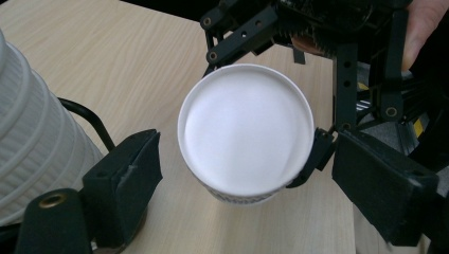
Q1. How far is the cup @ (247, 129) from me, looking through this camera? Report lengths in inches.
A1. around 3.9 in

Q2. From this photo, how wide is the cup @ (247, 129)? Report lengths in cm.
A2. around 5.7 cm

